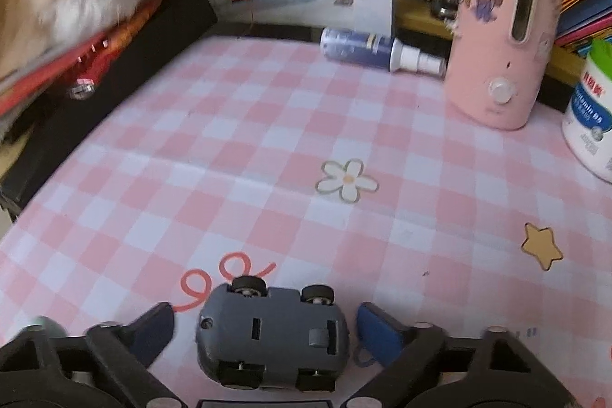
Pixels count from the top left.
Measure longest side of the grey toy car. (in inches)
2 inches
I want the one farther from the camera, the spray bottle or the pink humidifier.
the spray bottle
